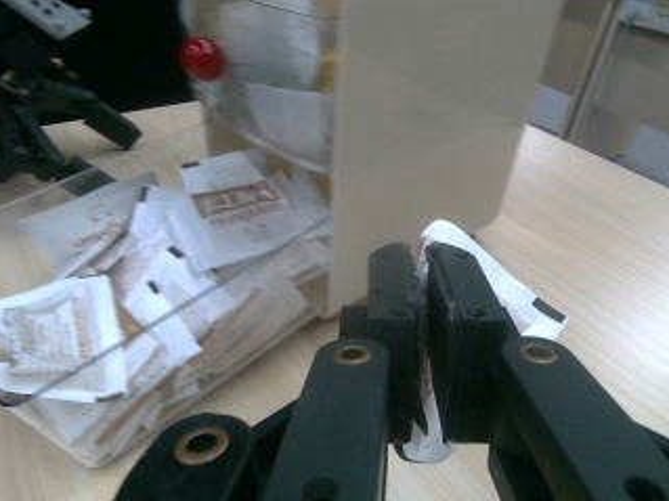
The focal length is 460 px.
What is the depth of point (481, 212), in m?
0.30
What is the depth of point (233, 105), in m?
0.20
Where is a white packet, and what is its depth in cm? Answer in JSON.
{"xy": [55, 321], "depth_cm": 18.6}
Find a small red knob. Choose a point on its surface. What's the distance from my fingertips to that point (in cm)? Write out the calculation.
Where the fingertips would meet: at (410, 275), depth ≈ 11.2 cm
Small red knob: at (204, 61), depth ≈ 18.5 cm
Forward = object depth - fingertip depth = 18.5 - 11.2 = 7.3 cm
Right of the fingertips ≈ -7.8 cm
Down from the fingertips ≈ -8.3 cm
Total distance = √(forward² + right² + down²) = √(7.3² + (-7.8)² + (-8.3)²) = 13.5 cm
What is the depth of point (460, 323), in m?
0.08
